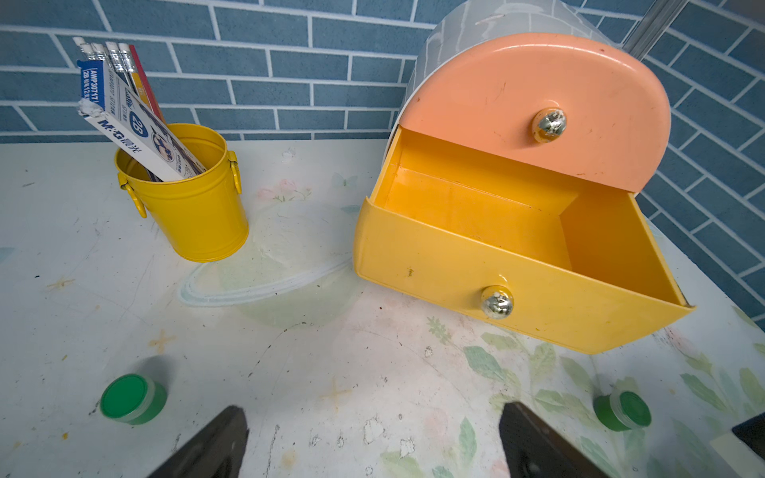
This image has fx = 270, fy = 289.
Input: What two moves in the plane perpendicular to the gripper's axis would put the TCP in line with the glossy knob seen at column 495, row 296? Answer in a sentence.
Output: It's 0.085 metres to the right and 0.020 metres down in the gripper's frame.
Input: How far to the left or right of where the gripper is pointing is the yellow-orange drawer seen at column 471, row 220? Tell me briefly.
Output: 0.109 metres to the right.
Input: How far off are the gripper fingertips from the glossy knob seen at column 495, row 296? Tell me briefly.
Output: It's 0.128 metres.
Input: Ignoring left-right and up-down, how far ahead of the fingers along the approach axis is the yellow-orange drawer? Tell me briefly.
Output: Roughly 0.219 metres.
